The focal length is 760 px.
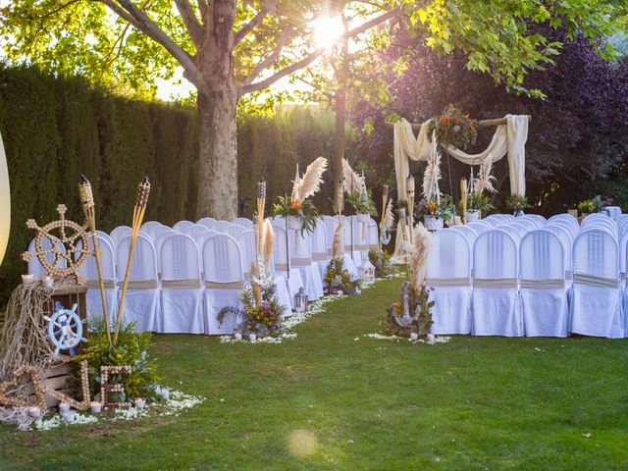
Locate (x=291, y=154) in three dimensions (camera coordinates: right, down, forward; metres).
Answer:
(-0.52, -1.90, 17.92)

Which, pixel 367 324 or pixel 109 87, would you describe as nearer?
pixel 367 324

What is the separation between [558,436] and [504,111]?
14019 mm

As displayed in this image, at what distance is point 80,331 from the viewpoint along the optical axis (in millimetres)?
5004

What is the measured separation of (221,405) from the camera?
16.4 feet

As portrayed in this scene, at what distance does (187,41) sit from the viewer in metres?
15.8

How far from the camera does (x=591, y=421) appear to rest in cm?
449

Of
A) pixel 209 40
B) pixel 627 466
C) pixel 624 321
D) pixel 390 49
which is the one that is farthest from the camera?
pixel 390 49

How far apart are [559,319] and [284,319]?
9.66 feet

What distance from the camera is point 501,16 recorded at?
37.8 feet

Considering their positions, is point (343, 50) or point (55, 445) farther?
point (343, 50)

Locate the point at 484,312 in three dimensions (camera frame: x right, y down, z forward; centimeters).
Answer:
(166, 75, 747)

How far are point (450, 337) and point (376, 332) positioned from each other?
30.9 inches

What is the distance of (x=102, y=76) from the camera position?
1483 centimetres

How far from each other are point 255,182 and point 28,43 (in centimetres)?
526

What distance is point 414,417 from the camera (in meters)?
4.64

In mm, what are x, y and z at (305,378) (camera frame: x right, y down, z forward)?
(-63, 1079, 5777)

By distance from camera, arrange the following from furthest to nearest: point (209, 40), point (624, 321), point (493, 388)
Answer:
point (209, 40) > point (624, 321) > point (493, 388)

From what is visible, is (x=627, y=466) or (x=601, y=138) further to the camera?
(x=601, y=138)

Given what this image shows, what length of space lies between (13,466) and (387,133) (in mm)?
16134

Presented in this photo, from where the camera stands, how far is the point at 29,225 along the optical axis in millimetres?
4668

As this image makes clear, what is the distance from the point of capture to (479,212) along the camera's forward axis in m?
12.5

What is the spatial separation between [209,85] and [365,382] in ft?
23.8
